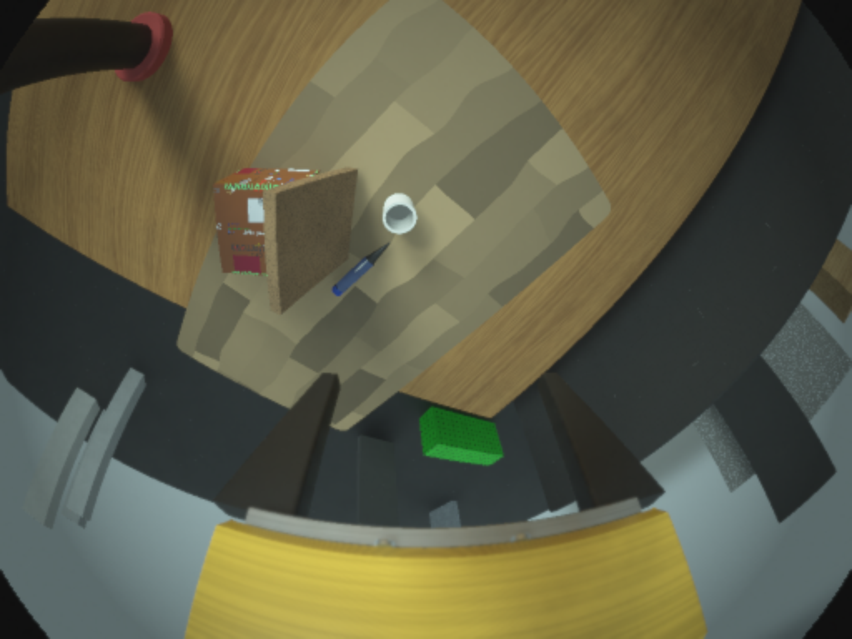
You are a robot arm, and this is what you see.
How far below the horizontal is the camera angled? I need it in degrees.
51

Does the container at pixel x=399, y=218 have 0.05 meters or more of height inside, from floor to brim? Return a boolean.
False

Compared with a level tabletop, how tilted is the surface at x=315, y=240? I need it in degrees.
67

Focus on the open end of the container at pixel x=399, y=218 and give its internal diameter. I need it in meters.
0.03

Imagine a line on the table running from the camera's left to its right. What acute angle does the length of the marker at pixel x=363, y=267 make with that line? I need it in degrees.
40

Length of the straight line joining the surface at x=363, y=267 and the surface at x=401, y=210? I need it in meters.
0.08

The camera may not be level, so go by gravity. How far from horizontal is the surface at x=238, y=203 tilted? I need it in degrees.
0

